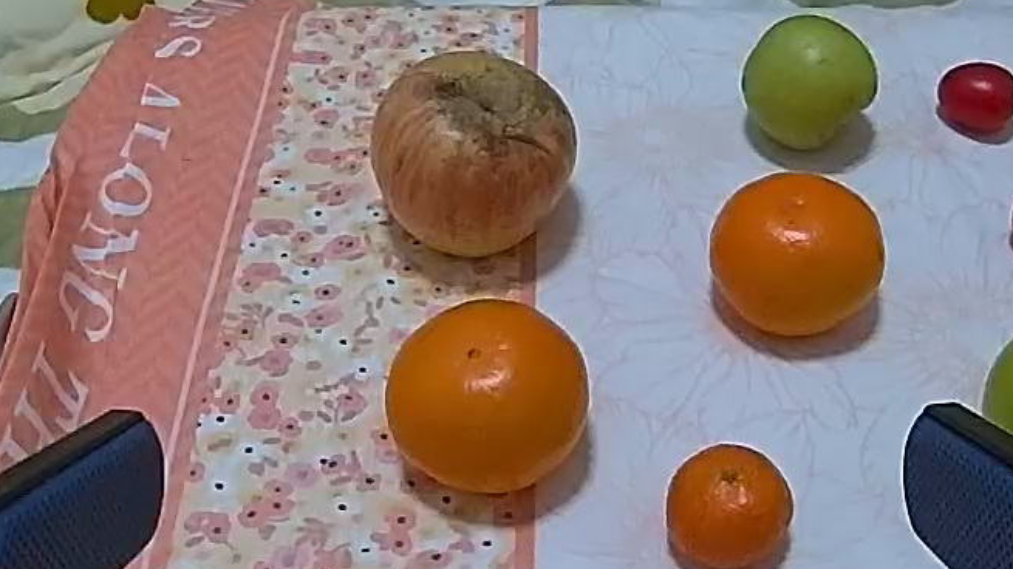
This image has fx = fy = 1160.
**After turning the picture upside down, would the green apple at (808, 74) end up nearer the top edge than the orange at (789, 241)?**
no

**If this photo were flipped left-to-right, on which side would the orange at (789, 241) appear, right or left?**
left

